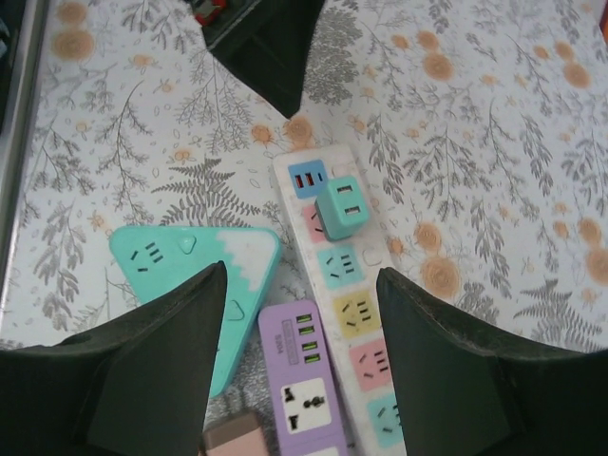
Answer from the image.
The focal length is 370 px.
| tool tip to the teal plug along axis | 11.4 cm |
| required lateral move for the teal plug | Right |
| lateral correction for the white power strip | Right |
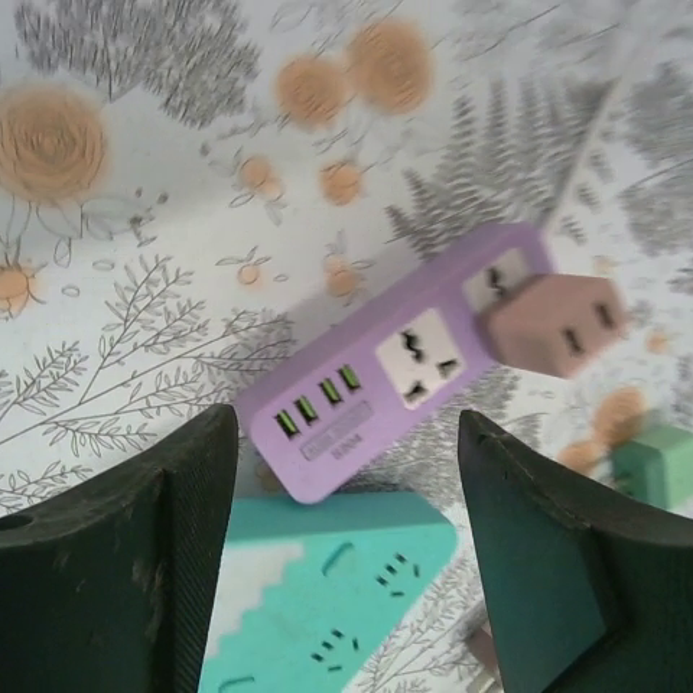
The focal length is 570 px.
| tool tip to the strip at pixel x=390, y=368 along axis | 6.6 cm |
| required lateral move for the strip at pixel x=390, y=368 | Right |
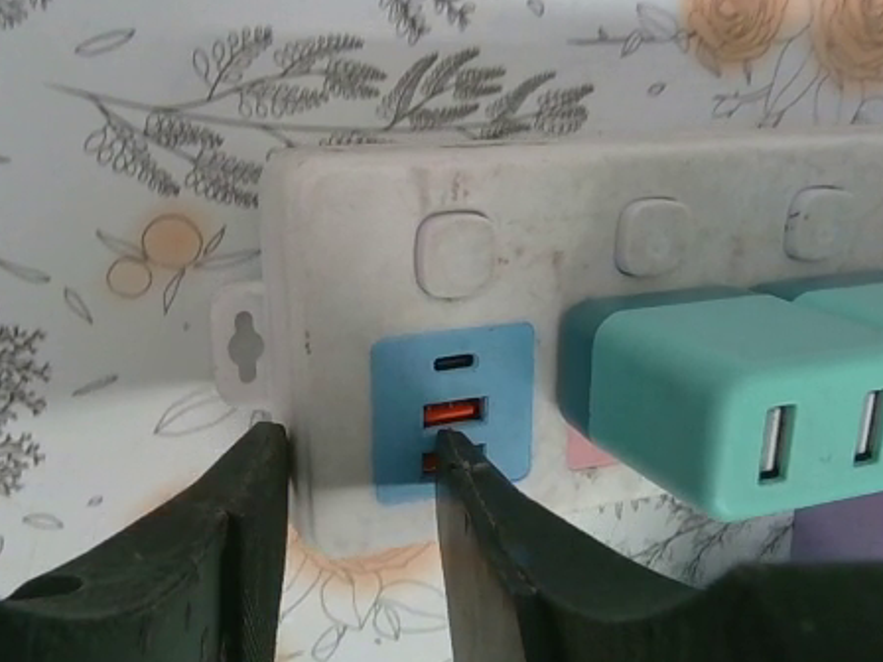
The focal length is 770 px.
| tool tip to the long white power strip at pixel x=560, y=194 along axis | 3.0 cm |
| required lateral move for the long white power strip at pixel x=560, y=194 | Right |
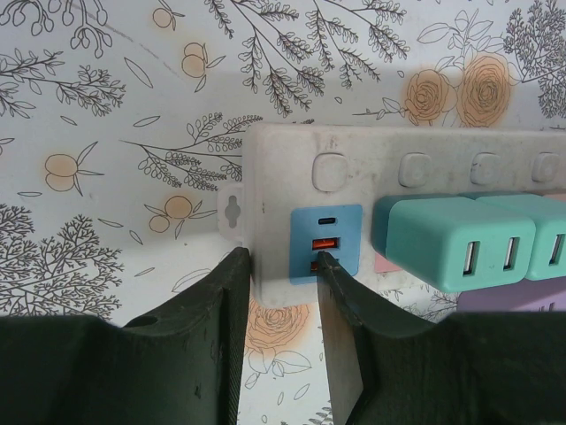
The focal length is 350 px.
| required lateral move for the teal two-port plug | Right |
